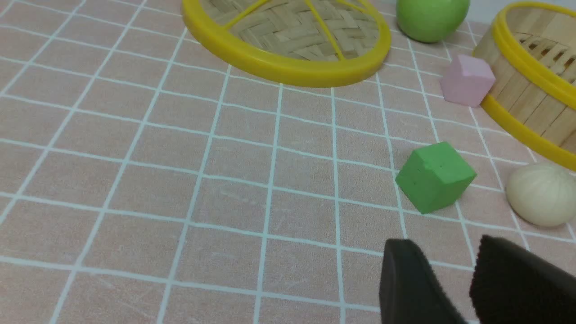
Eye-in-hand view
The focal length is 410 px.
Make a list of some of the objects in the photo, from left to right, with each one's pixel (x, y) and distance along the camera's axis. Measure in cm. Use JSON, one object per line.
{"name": "yellow rimmed woven basket", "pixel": [305, 43], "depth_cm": 37.2}
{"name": "green cube", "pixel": [433, 177], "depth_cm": 27.9}
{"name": "pink cube", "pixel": [467, 80], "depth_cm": 38.9}
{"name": "yellow rimmed woven basket", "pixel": [529, 48], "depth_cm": 49.1}
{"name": "white garlic bulb", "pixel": [544, 194], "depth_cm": 30.0}

